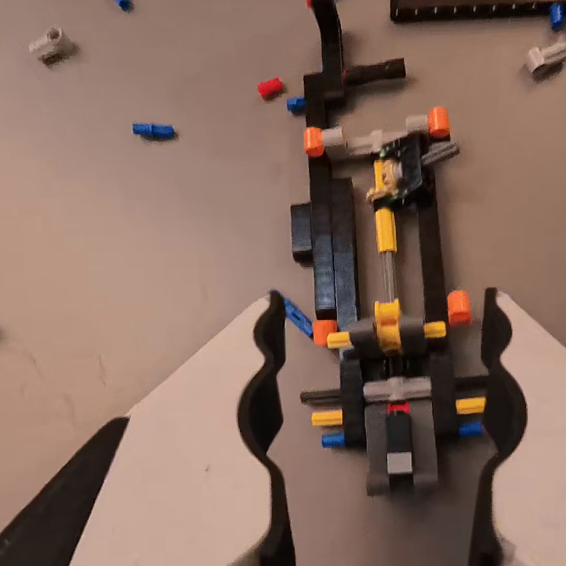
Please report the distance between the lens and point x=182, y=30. about 11 inches
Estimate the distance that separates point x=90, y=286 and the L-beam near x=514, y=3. about 8 inches
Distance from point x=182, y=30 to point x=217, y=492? about 9 inches
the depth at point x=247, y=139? about 10 inches
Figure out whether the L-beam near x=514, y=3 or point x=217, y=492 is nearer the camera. point x=217, y=492
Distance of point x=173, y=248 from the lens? about 9 inches
